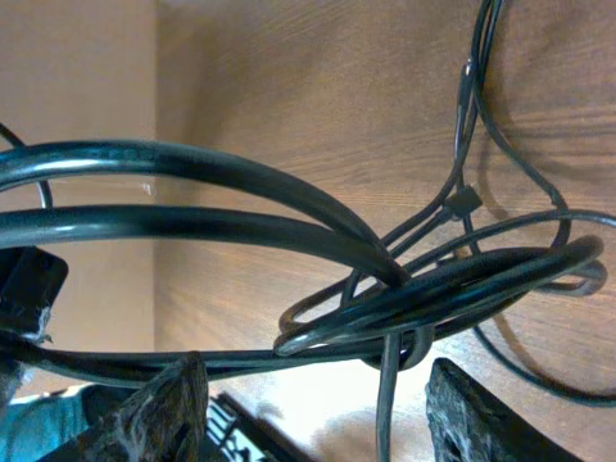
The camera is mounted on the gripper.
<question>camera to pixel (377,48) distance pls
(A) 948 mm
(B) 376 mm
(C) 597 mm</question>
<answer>B</answer>
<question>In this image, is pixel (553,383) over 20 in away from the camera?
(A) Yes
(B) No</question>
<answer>B</answer>
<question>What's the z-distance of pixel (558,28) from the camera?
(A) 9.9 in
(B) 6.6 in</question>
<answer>A</answer>
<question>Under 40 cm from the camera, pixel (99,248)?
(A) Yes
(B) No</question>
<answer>B</answer>
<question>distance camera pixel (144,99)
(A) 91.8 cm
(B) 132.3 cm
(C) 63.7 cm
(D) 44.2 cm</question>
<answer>A</answer>
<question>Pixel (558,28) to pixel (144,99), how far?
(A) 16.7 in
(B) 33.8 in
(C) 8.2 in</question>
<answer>B</answer>
